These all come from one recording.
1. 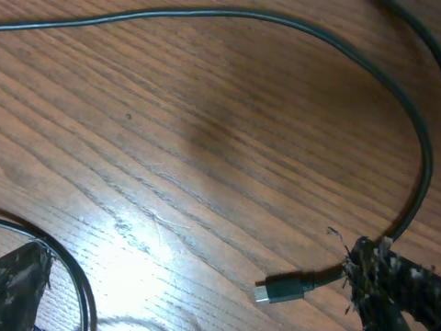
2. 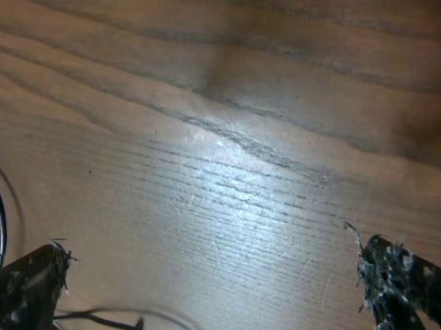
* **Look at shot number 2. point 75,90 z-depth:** 0.15 m
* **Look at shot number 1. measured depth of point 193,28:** 0.17 m
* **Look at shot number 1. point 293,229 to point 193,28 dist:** 0.13 m
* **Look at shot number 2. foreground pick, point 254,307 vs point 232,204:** Point 232,204
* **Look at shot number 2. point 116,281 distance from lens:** 0.22 m
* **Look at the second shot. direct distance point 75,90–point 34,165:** 0.07 m
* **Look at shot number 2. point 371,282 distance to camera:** 0.09 m
